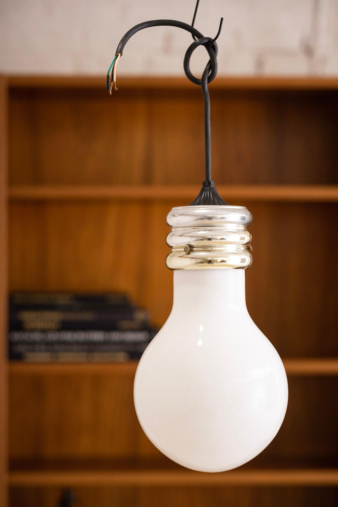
Operator: The length of the knotted cable loop is what?
Robot: 72 millimeters
Operator: Check the length of the brown wire.
Robot: 54 millimeters
Operator: Let me know whether the fluted black lamp cap exceeds 78 millimeters in width. True or false?
Robot: false
Operator: Is the breadth of the opal glass globe smaller than 100 millimeters? True or false?
Robot: false
Operator: Quick one: is the knotted cable loop under 100 millimeters wide? True or false?
Robot: true
Operator: What is the direct line distance between the opal glass globe at pixel <210, 376> and the knotted cable loop at pixel <210, 63>?
Robot: 460 millimeters
